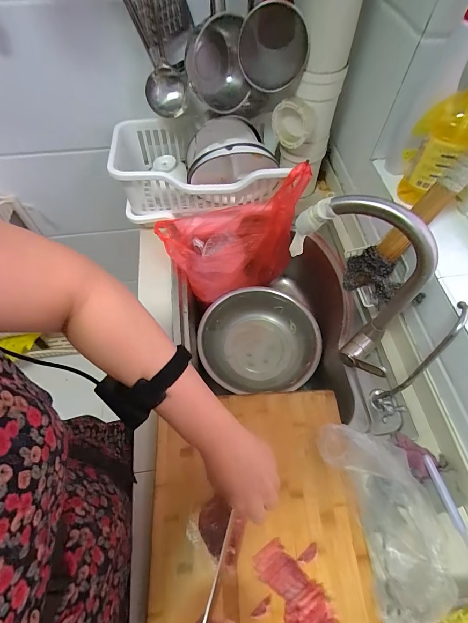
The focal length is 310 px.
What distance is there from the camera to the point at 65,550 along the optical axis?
30.2 centimetres

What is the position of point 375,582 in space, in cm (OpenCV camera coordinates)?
(20.7, 39.6, 45.1)

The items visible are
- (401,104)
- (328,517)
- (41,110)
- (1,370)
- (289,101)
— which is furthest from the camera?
(41,110)

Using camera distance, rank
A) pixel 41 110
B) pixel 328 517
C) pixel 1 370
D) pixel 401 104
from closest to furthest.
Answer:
pixel 1 370
pixel 328 517
pixel 401 104
pixel 41 110

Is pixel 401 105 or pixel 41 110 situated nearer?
pixel 401 105

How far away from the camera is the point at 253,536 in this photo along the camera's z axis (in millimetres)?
469

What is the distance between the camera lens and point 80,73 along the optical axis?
74.4 cm

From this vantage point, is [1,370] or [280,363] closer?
[1,370]

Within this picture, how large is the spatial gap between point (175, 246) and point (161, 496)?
52.3cm

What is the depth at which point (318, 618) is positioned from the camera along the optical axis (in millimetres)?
408

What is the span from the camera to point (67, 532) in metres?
0.314

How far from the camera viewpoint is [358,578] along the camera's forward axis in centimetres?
44.7

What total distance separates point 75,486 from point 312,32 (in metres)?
0.826

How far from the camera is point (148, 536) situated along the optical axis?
1.601 feet

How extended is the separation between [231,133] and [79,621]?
0.835m

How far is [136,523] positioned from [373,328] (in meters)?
0.521

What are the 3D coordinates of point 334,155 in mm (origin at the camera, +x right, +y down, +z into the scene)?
(286, -447, 883)

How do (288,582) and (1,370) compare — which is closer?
(1,370)

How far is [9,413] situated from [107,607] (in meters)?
0.277

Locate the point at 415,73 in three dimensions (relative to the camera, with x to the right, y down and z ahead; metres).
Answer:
(0.322, -0.422, 0.547)

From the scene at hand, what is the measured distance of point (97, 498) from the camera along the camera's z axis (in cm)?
36.8

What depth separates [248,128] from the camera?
0.701 m

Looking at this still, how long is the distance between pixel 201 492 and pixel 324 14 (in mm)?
860
